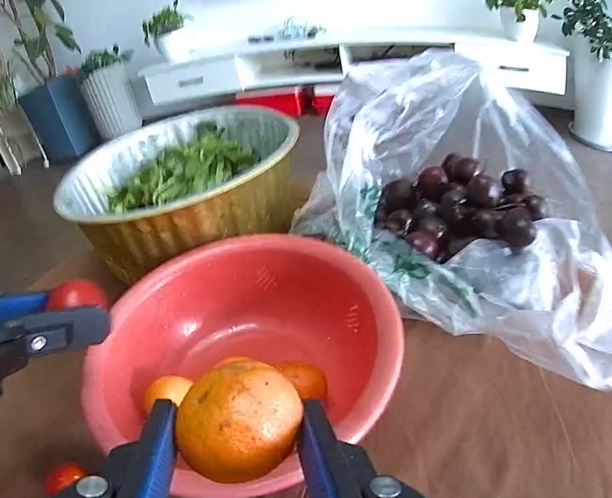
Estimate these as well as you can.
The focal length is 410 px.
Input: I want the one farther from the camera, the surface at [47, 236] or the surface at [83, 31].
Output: The surface at [83, 31] is the more distant one.
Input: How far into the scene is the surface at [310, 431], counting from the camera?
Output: Its depth is about 3.7 in.
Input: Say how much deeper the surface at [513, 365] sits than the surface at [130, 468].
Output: It's 7.4 in deeper.
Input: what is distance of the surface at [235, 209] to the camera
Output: The depth is 12.7 in.
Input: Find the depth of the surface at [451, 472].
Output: That's 8.0 in.
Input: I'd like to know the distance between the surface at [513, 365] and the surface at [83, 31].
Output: Best guess: 102.1 in.
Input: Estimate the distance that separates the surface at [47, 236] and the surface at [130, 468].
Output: Roughly 72.3 in in a straight line.
